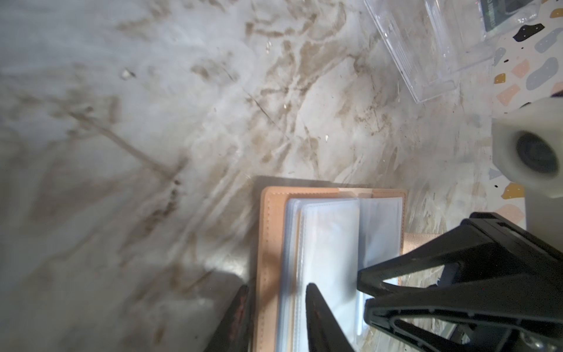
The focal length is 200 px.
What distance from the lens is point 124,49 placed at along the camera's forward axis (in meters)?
0.066

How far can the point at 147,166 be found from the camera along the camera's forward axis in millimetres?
71

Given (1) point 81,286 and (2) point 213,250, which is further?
(2) point 213,250

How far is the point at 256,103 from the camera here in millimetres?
96

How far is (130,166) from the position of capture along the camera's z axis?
69 millimetres

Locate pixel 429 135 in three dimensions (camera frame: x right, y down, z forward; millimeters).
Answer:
(176, -52, 230)

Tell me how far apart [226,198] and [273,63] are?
6.8cm

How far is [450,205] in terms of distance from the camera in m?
0.293

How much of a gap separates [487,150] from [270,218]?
0.586 m

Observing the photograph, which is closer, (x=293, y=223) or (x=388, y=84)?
(x=293, y=223)

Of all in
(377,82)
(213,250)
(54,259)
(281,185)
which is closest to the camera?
(54,259)

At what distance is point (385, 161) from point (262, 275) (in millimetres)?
141

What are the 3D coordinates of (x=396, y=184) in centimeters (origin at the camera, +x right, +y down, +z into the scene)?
(11.2, 0.2, 18.7)

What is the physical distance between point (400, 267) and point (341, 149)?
0.258 ft

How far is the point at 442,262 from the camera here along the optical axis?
4.70 inches

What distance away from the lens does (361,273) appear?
0.130m

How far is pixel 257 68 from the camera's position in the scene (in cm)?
9.6
